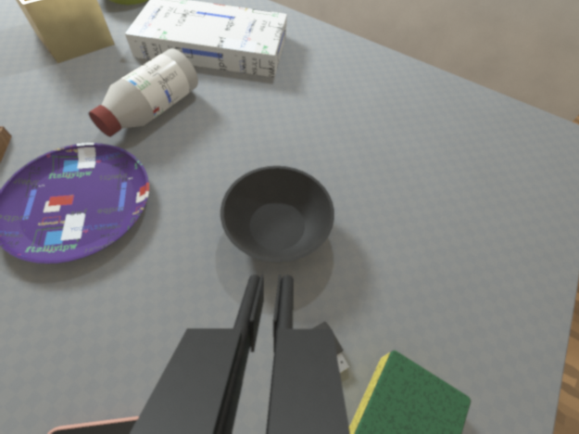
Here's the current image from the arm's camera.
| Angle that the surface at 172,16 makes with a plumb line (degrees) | 90° |
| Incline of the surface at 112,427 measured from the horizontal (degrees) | 1° |
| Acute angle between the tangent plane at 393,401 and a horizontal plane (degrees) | 0° |
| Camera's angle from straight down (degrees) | 32° |
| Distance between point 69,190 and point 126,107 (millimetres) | 99 millimetres |
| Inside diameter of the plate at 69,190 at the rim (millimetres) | 128 millimetres |
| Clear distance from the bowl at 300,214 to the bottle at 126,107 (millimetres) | 134 millimetres |
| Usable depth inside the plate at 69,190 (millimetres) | 9 millimetres |
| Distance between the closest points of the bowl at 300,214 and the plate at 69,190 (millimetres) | 75 millimetres |
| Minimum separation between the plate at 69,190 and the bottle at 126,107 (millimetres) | 9 millimetres |
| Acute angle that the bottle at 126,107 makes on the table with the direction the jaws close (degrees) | 56° |
